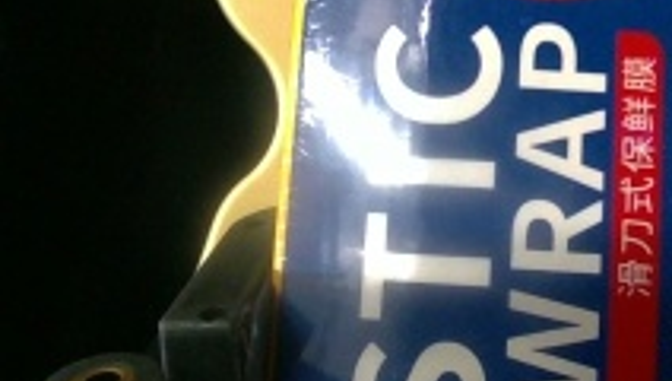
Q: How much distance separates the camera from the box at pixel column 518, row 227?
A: approximately 75 millimeters
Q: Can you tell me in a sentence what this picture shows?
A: It's a close-up of a shiny blue plastic wrap package turned on its side, with large white lettering, a wavy yellow edge and a dark block-shaped part beside it.
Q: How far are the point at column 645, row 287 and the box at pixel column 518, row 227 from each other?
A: approximately 16 millimeters
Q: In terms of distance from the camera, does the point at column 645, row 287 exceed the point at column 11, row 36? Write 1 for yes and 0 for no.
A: 0
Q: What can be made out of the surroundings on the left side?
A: Almost nothing, as the background there is nearly all black.
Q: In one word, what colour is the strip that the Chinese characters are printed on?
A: Red
